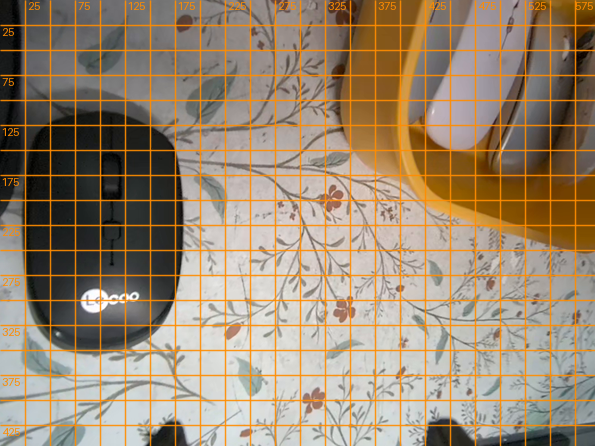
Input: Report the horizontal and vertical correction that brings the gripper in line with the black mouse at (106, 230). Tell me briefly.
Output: 7.4 centimetres to the left and 2.0 centimetres up, then it's aligned.
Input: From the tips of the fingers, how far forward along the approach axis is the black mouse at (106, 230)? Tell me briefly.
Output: The black mouse at (106, 230): 6.6 centimetres.
